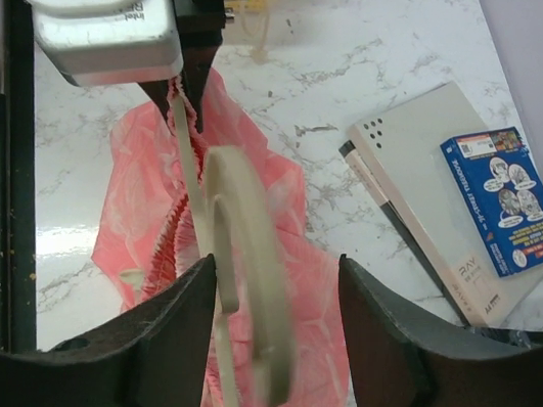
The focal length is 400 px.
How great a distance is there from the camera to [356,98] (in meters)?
0.57

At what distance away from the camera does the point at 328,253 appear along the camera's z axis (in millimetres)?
470

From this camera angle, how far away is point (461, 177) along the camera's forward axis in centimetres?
53.3

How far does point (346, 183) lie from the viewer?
0.52m

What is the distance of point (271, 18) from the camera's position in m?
0.58

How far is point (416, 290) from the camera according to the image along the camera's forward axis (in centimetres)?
50.0

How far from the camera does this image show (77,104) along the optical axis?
469 millimetres

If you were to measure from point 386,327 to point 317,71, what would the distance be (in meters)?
0.53

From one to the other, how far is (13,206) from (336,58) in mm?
454

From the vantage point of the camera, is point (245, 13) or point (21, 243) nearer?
point (21, 243)

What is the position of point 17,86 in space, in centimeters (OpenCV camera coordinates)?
(-28.8, -13.3, 46.2)

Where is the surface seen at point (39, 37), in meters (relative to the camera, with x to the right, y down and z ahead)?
(-0.068, -0.049, 0.120)

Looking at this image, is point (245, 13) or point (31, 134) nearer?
point (31, 134)

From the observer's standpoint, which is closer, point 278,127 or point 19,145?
point 19,145

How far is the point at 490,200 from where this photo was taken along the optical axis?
0.52 m

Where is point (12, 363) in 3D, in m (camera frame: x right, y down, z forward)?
(-0.027, 0.016, 0.041)

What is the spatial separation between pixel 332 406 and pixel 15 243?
1.238ft

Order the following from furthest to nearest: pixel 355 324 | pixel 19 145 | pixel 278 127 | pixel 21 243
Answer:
1. pixel 278 127
2. pixel 19 145
3. pixel 21 243
4. pixel 355 324

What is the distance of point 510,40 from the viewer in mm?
659

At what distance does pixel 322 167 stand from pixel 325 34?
0.708ft

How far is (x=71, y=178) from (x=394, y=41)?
1.654ft

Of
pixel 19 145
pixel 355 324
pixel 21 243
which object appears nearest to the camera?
pixel 355 324

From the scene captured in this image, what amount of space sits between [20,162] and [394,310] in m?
0.46
